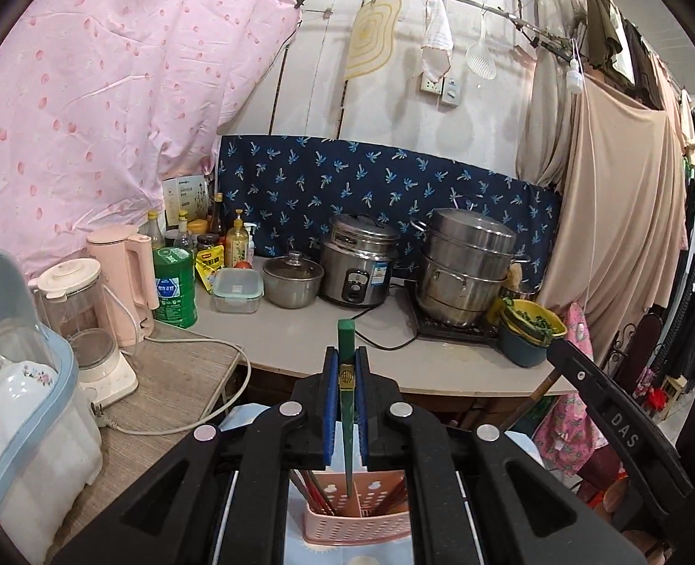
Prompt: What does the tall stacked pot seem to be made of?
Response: It seems to be made of shiny metal, probably stainless steel.

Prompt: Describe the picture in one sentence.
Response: A black gripper holds a green item above a pink basket in a home kitchen, with pots, bottles and small appliances on the surfaces behind.

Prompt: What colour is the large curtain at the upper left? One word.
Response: Pink

Prompt: For my depth test, please say which of the steamer at <466, 268> and the spot at pixel <410, 249> is the farther object.
Response: The spot at pixel <410, 249>

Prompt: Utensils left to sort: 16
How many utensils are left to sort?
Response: 16 utensils

